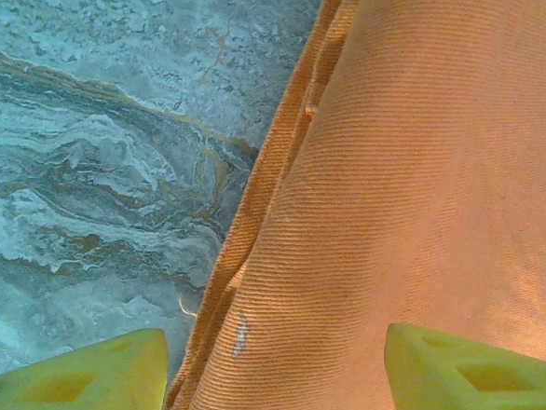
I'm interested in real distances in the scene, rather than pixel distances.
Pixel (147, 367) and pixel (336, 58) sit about 11 centimetres from each other.
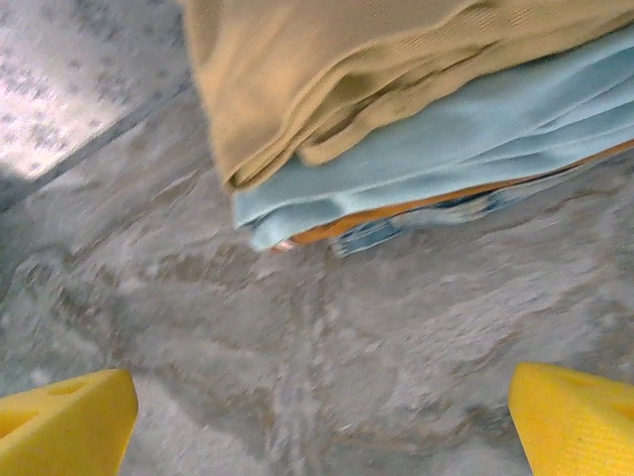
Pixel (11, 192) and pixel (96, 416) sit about 61 centimetres from each other.
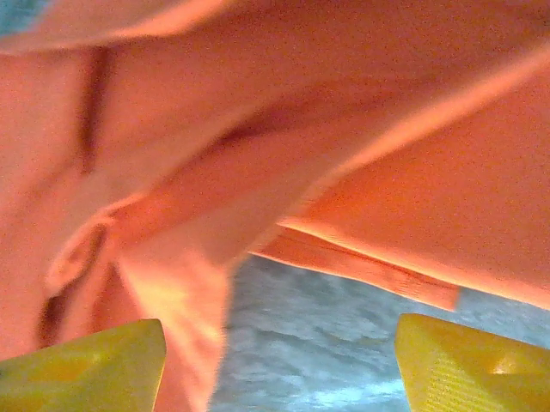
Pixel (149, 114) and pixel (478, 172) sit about 20 centimetres from each other.
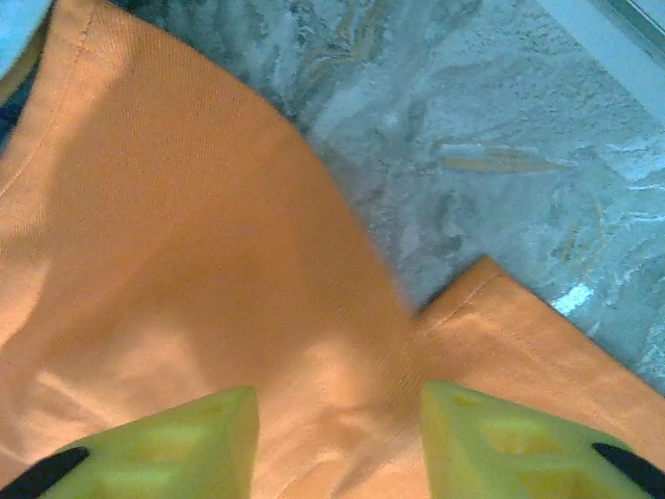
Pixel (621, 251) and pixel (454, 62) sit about 11 centimetres from each other.
